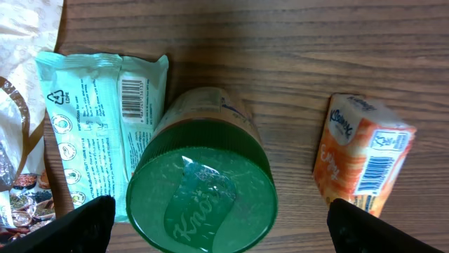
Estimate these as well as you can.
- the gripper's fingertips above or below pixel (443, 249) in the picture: above
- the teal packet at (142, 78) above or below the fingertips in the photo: above
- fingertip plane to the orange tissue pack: 3.7 centimeters
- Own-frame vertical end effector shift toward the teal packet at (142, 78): up
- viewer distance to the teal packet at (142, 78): 14.2 centimeters
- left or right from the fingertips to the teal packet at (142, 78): left
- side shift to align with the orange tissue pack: right: 7.8 centimeters
